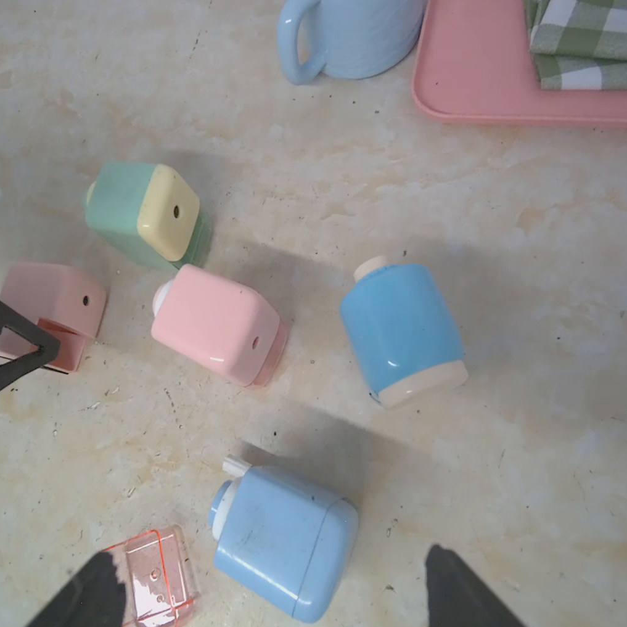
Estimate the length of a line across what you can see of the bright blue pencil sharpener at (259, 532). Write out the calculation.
Physical span ≈ 7.6 cm
Endpoints: (210, 512), (344, 566)
Span in pixels = sqrt((344 - 210)^2 + (566 - 512)^2) = 144 px
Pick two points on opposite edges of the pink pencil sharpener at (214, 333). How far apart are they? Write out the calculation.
Physical span ≈ 5.1 cm
Endpoints: (198, 362), (241, 285)
Span in pixels = sqrt((241 - 198)^2 + (362 - 285)^2) = 88 px
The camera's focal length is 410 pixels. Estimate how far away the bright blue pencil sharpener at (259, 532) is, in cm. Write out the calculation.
Distance from the camera = focal length * physical span / span in pixels = 410 * 7.6 / 144 = 21.6 cm
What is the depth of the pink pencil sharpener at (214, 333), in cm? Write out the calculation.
Distance from the camera = focal length * physical span / span in pixels = 410 * 5.1 / 88 = 23.8 cm
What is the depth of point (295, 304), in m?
0.33
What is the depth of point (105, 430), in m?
0.34
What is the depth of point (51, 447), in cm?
35.2
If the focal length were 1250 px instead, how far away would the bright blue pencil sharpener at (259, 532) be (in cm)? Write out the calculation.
Distance from the camera = focal length * physical span / span in pixels = 1250 * 7.6 / 144 = 66.0 cm
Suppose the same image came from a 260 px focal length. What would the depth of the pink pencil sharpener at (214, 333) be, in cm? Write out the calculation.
Distance from the camera = focal length * physical span / span in pixels = 260 * 5.1 / 88 = 15.1 cm
